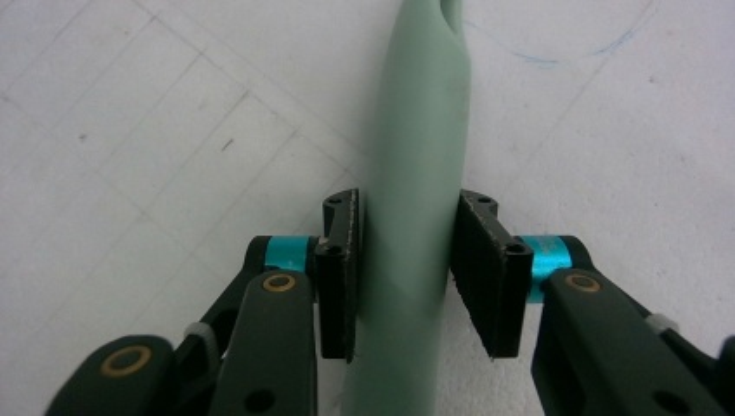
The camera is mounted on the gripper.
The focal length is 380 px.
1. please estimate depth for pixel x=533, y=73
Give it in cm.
That's 11.3 cm.
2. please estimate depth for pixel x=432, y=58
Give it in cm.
That's 7.8 cm.
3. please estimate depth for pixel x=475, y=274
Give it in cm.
That's 7.9 cm.
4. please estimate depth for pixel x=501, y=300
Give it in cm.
That's 7.0 cm.
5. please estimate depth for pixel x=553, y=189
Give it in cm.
That's 11.0 cm.
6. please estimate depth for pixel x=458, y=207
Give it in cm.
That's 8.8 cm.
